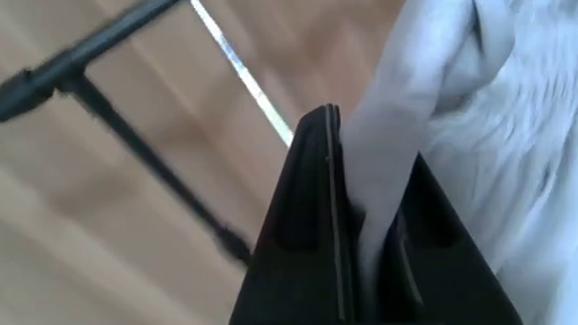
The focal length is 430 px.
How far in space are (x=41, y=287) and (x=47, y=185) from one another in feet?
0.708

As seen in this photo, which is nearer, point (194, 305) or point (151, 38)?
point (151, 38)

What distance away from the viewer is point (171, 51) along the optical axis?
2.110 ft

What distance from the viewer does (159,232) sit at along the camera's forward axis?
79.1 cm

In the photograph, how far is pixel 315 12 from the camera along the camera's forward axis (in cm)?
68.0

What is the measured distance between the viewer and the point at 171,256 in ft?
2.731

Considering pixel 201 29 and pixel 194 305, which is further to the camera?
pixel 194 305

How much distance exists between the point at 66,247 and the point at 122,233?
0.091 metres

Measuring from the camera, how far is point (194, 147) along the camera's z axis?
752 millimetres

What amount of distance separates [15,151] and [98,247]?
221 mm

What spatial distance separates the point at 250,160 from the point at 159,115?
18.0 centimetres

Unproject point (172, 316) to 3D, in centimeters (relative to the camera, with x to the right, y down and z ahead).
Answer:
(-23.9, 31.7, 91.6)

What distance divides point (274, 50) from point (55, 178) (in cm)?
39.8

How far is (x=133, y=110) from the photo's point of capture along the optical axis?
68.0 cm

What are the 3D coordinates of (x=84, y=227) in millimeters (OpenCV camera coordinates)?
(-344, 108, 751)

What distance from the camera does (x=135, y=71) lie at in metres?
0.652

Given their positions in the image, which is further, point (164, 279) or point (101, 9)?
point (164, 279)

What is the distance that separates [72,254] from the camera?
2.529 feet

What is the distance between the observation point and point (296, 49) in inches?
27.57

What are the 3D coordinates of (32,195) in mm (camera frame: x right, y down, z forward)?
(-400, 51, 694)

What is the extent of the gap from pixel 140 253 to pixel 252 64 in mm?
407
